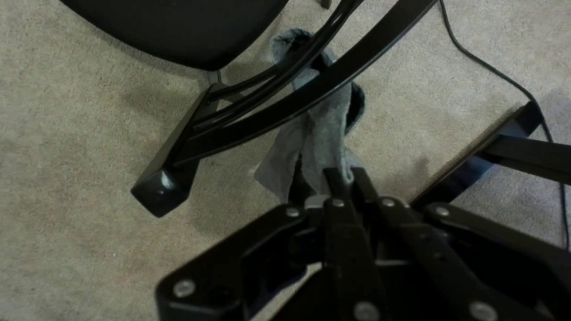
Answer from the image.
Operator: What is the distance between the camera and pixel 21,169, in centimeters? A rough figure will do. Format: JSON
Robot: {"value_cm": 108}
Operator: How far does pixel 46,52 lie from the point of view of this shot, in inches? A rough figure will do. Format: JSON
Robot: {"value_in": 40}
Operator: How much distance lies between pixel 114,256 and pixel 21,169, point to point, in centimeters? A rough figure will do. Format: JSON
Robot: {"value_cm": 42}
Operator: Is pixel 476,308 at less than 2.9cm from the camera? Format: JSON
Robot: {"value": false}
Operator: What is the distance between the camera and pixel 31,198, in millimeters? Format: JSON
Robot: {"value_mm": 1099}
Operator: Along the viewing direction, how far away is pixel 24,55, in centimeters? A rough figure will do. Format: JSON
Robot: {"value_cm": 101}
